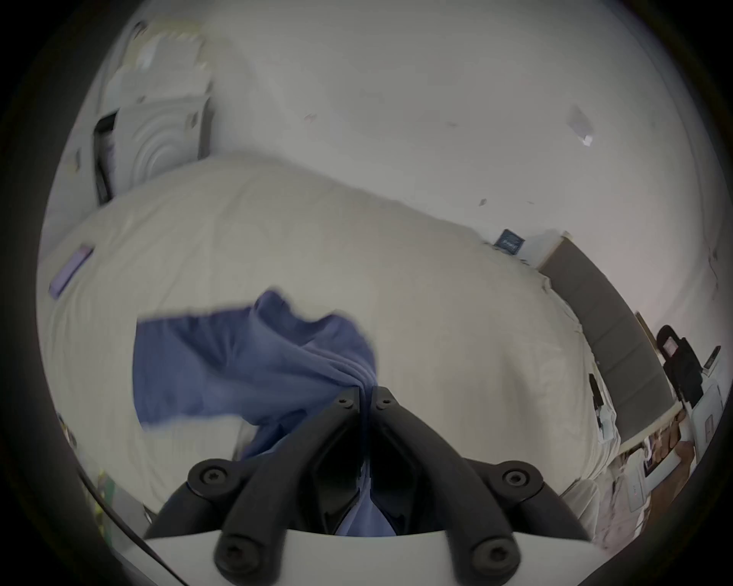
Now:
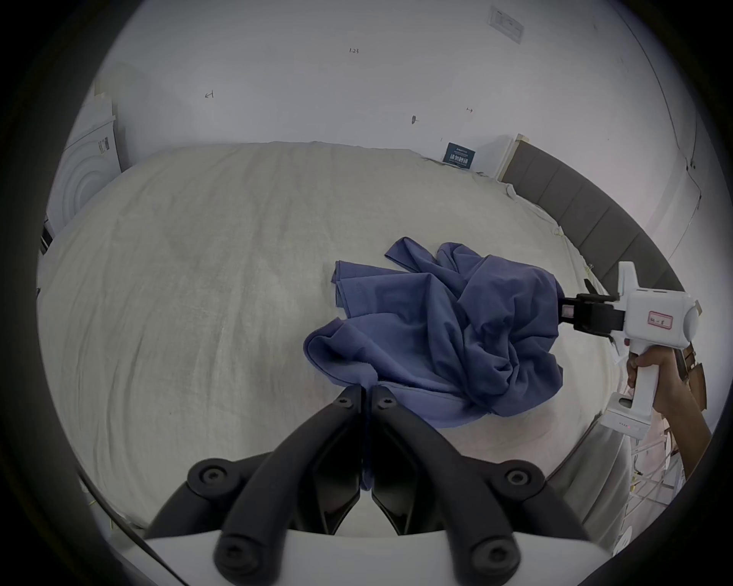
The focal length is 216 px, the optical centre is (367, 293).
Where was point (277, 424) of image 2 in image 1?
hidden
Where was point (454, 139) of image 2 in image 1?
[510, 226]
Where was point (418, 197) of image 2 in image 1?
[485, 292]
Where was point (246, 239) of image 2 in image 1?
[375, 311]
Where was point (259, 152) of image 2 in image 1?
[353, 200]
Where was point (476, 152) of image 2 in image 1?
[525, 241]
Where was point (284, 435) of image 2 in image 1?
hidden
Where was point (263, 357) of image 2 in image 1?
hidden
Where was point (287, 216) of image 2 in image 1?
[402, 295]
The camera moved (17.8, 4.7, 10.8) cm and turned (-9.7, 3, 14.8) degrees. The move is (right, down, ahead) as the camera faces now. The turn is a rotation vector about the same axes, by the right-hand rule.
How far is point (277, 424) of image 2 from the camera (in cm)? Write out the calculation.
Same point in image 1: hidden, so can't triangulate
Estimated depth: about 16.0 cm
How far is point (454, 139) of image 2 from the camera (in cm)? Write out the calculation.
Same point in image 1: (510, 226)
Lens distortion: too large to triangulate
Estimated depth: about 88.3 cm
